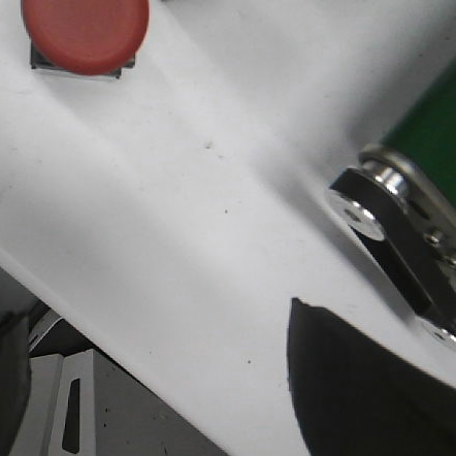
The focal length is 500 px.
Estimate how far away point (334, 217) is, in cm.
26.2
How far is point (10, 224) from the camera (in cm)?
23.3
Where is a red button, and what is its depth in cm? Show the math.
Position in the image: (88, 36)
Edges: (30, 37), (142, 37)
Size in pixels = 142 - 30 = 112 px
True size ~ 3.4 cm
Depth = focal length * true size / size in pixels = 500 * 3.4 / 112 = 15.2 cm
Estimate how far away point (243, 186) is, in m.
0.25
